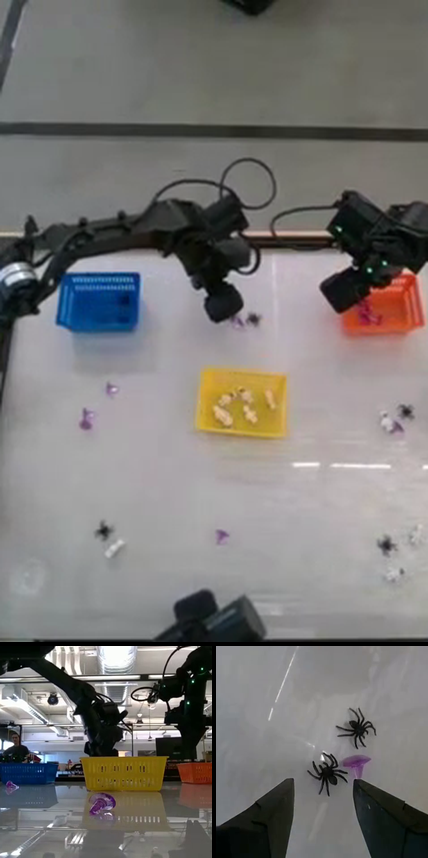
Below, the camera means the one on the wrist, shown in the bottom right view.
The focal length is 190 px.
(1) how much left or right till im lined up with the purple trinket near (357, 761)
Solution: I'd say 1.2 inches right.
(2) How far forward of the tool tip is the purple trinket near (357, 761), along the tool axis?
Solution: The purple trinket near (357, 761): 2.0 inches.
